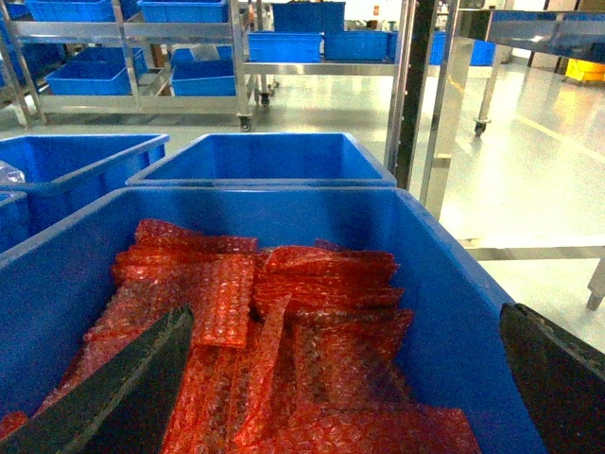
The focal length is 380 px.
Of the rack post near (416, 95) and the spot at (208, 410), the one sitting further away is the rack post near (416, 95).
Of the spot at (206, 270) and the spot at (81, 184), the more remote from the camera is the spot at (81, 184).
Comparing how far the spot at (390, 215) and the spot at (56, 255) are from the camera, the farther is the spot at (390, 215).
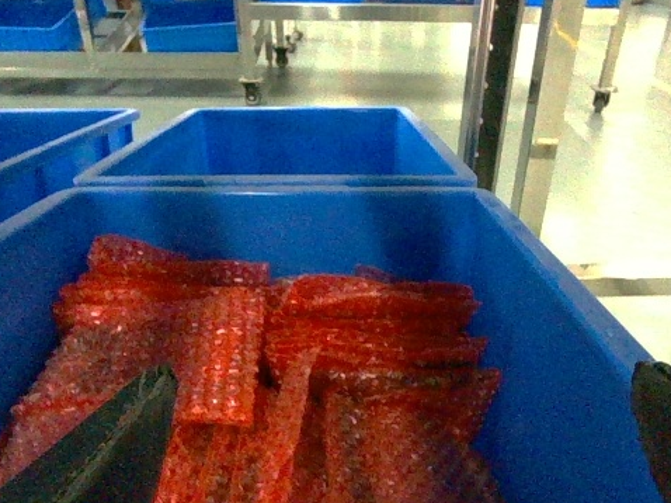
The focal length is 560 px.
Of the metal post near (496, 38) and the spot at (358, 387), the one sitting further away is the metal post near (496, 38).
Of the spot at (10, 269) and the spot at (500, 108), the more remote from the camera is the spot at (500, 108).
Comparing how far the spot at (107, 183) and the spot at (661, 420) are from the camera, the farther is the spot at (107, 183).
